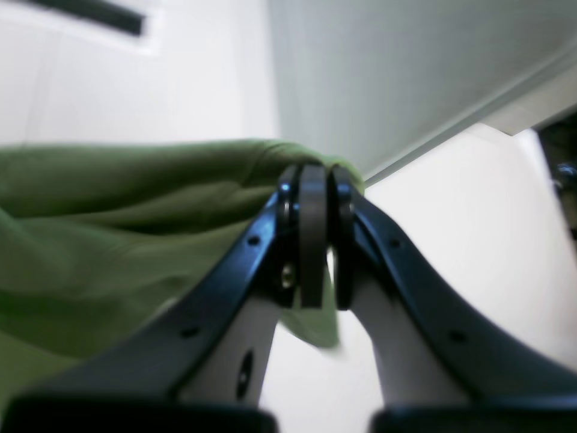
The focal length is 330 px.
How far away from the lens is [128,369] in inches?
2.07

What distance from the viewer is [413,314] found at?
5.9 cm

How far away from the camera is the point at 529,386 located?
4.4cm

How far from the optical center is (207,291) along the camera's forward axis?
0.231 ft

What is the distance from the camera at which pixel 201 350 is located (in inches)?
2.21

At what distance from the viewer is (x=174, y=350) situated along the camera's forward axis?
5.6 centimetres

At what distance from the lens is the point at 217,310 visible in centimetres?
6.5

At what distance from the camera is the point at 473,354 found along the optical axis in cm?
5.0

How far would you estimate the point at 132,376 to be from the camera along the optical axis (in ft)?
0.168
